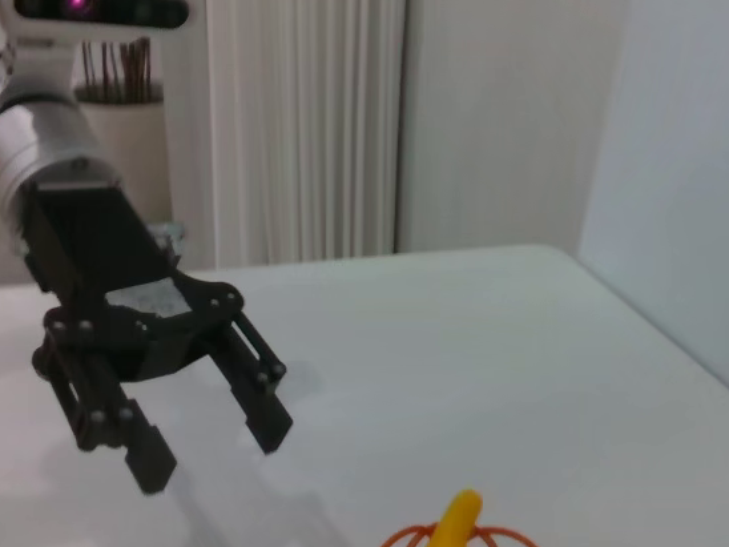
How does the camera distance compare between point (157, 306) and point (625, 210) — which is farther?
point (625, 210)

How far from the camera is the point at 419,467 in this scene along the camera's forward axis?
1.662 ft

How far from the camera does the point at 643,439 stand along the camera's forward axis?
1.771 feet

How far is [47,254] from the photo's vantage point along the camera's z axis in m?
0.350

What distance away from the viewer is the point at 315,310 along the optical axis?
0.693 meters

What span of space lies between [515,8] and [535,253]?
62.1 centimetres

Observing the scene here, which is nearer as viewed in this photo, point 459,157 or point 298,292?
point 298,292

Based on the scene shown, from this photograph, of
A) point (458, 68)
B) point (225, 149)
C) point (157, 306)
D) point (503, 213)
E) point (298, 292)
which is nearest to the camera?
point (157, 306)

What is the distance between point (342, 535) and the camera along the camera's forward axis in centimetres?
45.3

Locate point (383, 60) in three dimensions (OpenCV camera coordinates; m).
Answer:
(0.044, -0.489, 1.857)

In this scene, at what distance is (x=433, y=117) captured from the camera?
1726mm

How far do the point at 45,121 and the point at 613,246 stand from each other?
0.532 metres

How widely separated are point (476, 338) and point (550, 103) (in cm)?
64.8

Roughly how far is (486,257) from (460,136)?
80.4cm

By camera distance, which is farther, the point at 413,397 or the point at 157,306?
the point at 413,397

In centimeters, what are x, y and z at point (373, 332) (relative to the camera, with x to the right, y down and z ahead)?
(0.7, 4.8, 66.2)

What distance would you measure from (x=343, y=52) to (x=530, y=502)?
59.01 inches

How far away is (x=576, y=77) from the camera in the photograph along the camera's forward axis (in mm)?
1118

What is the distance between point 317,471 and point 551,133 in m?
0.829

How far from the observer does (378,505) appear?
0.475 m

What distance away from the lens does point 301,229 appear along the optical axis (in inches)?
77.42

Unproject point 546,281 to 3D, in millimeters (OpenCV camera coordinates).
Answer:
(171, 8, 758)

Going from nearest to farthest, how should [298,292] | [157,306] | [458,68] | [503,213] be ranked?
[157,306] → [298,292] → [503,213] → [458,68]
